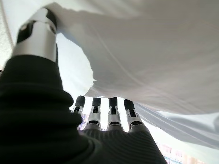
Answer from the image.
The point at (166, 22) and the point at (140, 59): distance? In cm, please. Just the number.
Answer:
3.7
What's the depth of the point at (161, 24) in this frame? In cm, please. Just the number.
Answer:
8.1
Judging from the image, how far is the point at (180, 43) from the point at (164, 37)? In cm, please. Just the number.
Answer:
1.3
